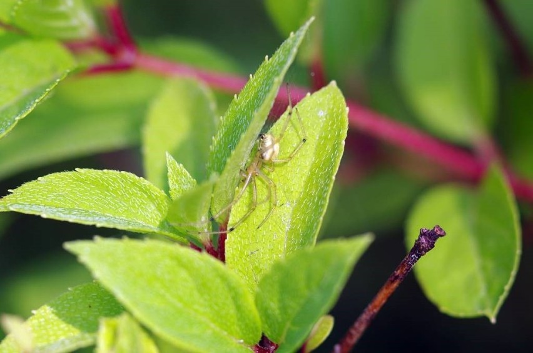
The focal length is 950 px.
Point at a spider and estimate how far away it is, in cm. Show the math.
Location: (255, 171)
Opposite edges: (226, 233), (296, 107)
Size in the image = sqrt((296 - 226)^2 + (233 - 107)^2) = 144 px
Real size: about 1.9 cm
Distance = focal length * real size / size in the image = 950 * 1.9 / 144 = 12.5 cm
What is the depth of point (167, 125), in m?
0.143
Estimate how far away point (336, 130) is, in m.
0.117
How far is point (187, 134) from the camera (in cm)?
14.1
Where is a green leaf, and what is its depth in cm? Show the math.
Location: (291, 188)
Opposite edges: (246, 281), (338, 90)
Size in the image = sqrt((338 - 246)^2 + (281 - 90)^2) = 212 px
Real size: about 2.6 cm
Distance = focal length * real size / size in the image = 950 * 2.6 / 212 = 11.7 cm
